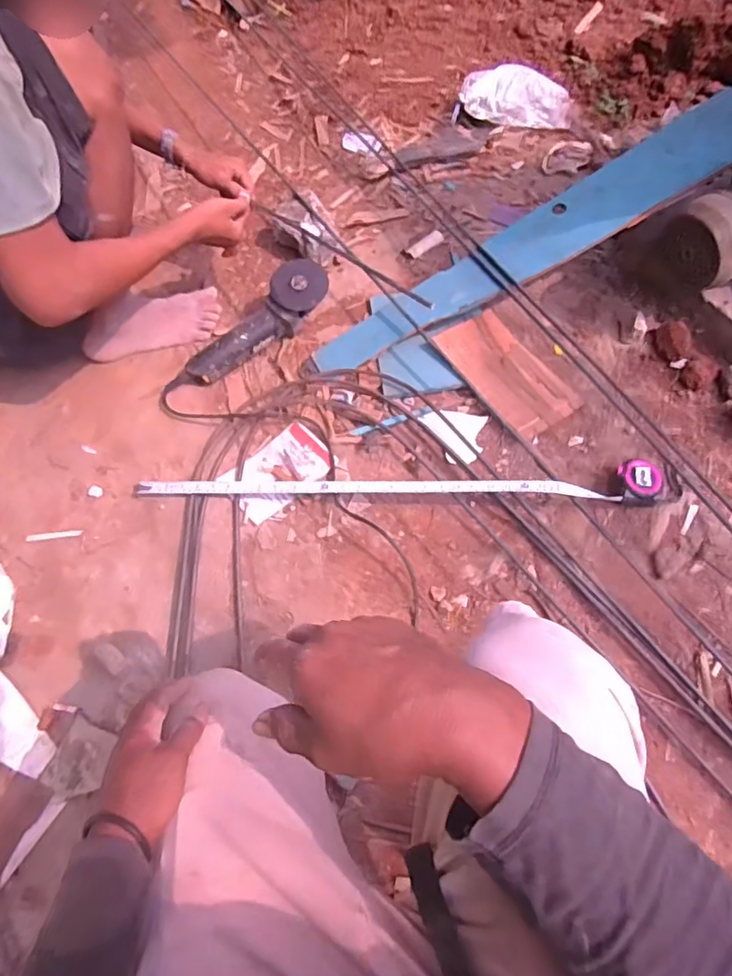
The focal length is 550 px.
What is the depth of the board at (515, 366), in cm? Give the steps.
Endpoints: (455, 324), (556, 425)
Actual size ~ 24.6 cm
Size in the image = sqrt((556 - 455)**2 + (425 - 324)**2) = 143 px
Distance from the camera = focal length * actual size / size in the image = 550 * 24.6 / 143 = 94.6 cm
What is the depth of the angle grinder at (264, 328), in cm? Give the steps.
Endpoints: (318, 264), (203, 384)
Actual size ~ 30.4 cm
Size in the image = sqrt((318 - 203)**2 + (384 - 264)**2) = 166 px
Distance from the camera = focal length * actual size / size in the image = 550 * 30.4 / 166 = 100.7 cm
